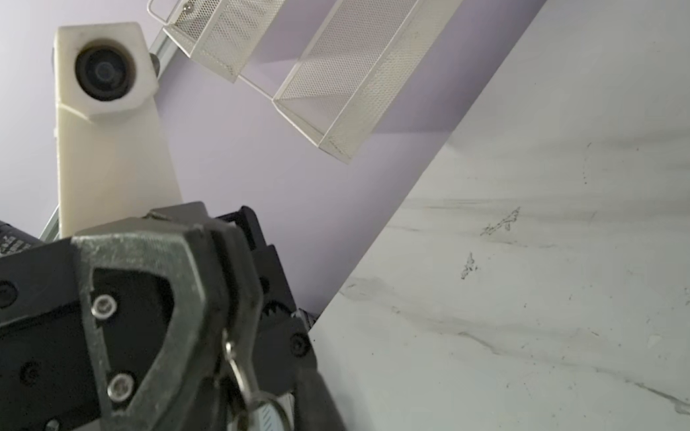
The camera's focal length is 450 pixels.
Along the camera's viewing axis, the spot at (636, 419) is 35.0 cm out.
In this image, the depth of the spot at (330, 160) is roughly 66.9 cm.
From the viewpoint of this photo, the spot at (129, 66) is 15.5 cm away.
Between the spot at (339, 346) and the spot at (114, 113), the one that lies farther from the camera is the spot at (339, 346).
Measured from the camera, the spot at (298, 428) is 8.4 cm away.
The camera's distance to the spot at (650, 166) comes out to 41.5 cm.
